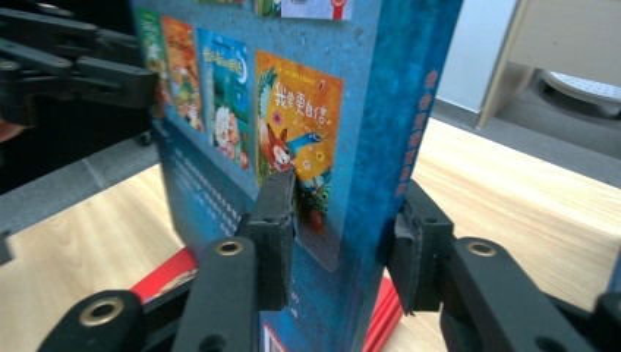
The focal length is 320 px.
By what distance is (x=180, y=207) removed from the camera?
0.822ft

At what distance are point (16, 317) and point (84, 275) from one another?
0.054 metres

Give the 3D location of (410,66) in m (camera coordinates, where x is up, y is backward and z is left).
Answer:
(0.021, -0.061, -0.019)

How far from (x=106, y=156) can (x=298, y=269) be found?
5.466 ft

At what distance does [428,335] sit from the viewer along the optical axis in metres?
0.249

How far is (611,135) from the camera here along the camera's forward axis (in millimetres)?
1382

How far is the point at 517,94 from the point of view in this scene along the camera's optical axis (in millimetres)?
1687

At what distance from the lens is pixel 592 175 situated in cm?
120.5

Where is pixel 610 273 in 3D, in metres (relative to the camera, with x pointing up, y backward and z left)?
(-0.087, -0.282, -0.267)

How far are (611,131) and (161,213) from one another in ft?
6.082

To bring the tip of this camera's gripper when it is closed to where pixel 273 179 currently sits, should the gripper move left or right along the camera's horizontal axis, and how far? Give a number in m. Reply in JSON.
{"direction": "left", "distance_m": 0.019}

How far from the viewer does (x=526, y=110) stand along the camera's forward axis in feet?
5.167

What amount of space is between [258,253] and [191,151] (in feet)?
0.464

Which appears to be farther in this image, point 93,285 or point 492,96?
point 492,96

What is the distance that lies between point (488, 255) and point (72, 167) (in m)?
1.758

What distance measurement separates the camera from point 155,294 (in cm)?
25.1

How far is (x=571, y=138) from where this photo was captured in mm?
1386

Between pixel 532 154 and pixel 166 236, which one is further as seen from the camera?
pixel 532 154

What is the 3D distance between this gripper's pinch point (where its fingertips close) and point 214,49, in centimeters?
7.4

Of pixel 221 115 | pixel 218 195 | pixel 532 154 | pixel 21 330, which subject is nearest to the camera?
pixel 221 115

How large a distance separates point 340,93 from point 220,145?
0.100 meters

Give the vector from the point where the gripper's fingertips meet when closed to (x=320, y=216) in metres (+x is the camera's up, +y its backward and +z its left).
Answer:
(-0.005, 0.019, 0.006)

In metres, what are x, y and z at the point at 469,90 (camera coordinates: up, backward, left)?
(0.390, -1.435, -0.726)

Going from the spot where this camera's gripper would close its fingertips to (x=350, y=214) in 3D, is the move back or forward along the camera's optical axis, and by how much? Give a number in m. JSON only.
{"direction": "back", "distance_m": 0.030}

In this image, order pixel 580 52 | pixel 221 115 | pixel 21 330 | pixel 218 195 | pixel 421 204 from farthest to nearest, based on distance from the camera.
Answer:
pixel 580 52 → pixel 21 330 → pixel 218 195 → pixel 221 115 → pixel 421 204

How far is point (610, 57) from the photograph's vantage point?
1.068 meters

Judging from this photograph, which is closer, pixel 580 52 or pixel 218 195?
pixel 218 195
